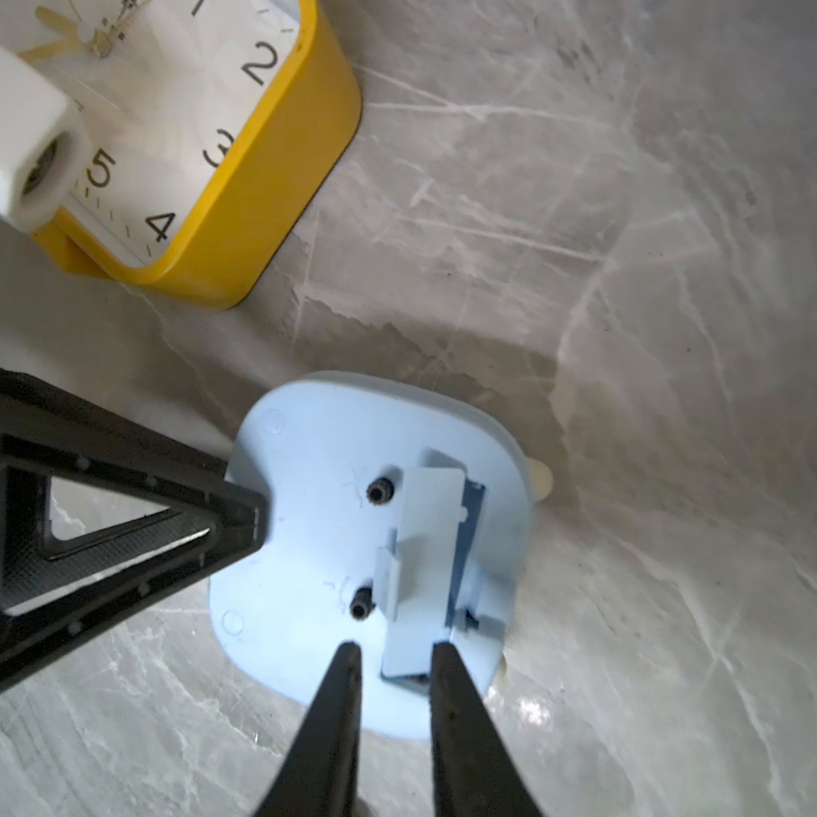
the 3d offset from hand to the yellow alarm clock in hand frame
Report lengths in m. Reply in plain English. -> It's 0.057 metres left, 0.107 metres up and 0.107 metres forward.
